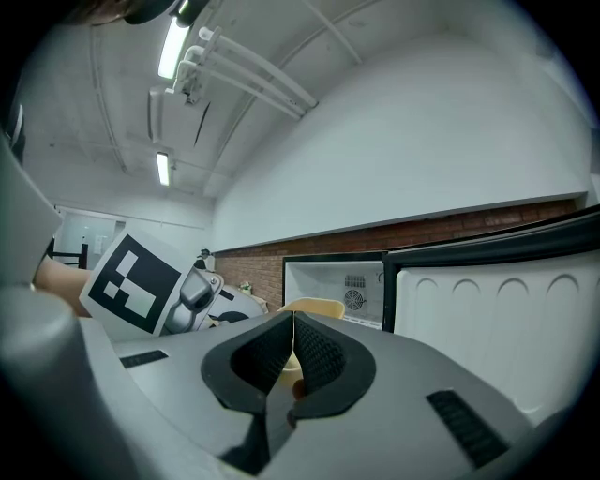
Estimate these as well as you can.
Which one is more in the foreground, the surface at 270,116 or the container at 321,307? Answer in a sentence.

The nearer one is the container at 321,307.

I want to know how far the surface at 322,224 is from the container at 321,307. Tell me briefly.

~761 millimeters

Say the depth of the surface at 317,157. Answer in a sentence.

That's 1070 millimeters.

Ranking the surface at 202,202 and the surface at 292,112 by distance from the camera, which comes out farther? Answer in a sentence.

The surface at 202,202 is more distant.

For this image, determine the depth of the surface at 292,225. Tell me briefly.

Looks like 1194 millimeters.

